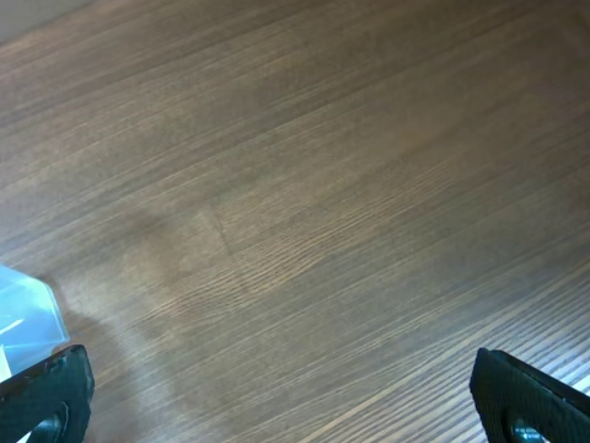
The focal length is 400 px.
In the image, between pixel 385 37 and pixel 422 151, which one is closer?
pixel 422 151

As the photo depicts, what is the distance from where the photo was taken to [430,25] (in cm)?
43.8

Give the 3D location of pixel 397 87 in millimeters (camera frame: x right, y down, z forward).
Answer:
(108, -140, 417)

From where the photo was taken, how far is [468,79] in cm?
41.7

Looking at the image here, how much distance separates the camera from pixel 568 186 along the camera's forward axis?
380mm

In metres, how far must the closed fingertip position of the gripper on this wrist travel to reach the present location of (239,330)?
0.269

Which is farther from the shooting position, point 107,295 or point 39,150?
point 39,150

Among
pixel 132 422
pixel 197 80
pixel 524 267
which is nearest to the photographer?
pixel 132 422

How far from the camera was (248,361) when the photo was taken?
34.5 cm

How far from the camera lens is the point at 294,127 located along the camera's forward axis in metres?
0.408

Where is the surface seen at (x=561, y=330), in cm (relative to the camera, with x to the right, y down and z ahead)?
(23.0, 9.4, 34.4)

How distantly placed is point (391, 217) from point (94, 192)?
293mm

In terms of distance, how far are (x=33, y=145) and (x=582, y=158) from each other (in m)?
0.554

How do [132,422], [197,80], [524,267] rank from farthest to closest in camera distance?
[197,80], [524,267], [132,422]

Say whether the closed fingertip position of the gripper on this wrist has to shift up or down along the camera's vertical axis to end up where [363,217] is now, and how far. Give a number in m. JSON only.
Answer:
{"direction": "up", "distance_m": 0.039}

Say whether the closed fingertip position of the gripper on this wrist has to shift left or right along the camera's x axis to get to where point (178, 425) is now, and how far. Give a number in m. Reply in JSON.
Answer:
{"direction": "left", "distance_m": 0.096}

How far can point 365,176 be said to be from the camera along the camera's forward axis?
1.280 ft

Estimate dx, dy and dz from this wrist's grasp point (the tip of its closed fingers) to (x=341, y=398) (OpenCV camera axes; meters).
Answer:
(0.040, 0.114, 0.240)

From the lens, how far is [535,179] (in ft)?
1.257

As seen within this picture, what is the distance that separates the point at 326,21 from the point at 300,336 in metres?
0.339

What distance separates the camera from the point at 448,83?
16.40 inches

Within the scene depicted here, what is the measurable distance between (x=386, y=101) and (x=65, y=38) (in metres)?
0.369

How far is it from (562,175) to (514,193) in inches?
2.05

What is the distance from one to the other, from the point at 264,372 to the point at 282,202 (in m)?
0.154

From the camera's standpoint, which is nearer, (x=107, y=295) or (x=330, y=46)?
(x=107, y=295)

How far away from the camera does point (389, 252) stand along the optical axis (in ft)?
1.206

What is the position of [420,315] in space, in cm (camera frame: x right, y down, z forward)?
(11.1, 8.3, 35.1)
